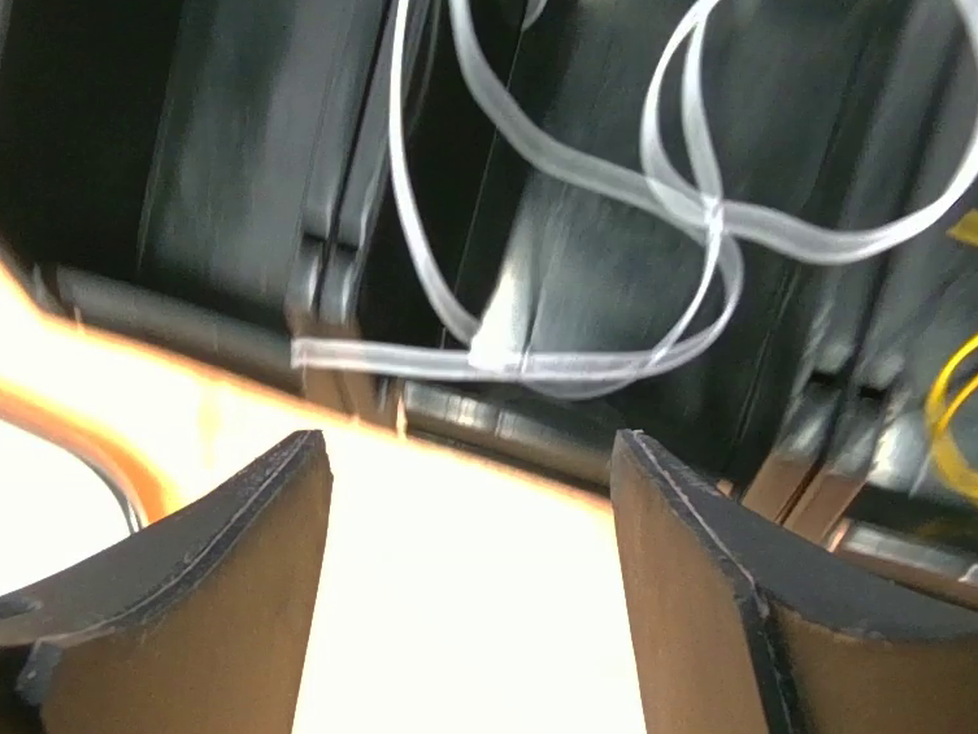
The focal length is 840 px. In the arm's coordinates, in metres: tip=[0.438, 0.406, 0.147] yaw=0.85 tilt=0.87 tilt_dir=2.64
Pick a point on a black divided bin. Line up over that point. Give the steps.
Black divided bin: at (172, 183)
Where the gripper would land: (559, 398)
Error right in the image ≈ -0.143 m
Error up in the image ≈ 0.074 m
Image right, in the arm's axes = (cos(yaw), sin(yaw)) = (cos(0.85), sin(0.85)) = (0.660, 0.751)
Image up, in the arm's axes = (-sin(yaw), cos(yaw)) = (-0.751, 0.660)
Move = error right · image right + error up · image up = -0.143 · (0.660, 0.751) + 0.074 · (-0.751, 0.660) = (-0.150, -0.059) m
New position = tip + move = (0.438, 0.406) + (-0.150, -0.059) = (0.288, 0.347) m
Distance to move = √((-0.150)² + (-0.059)²) = 0.161 m
Already lined up (within 0.02 m)? 0.161 ≥ 0.02, so no
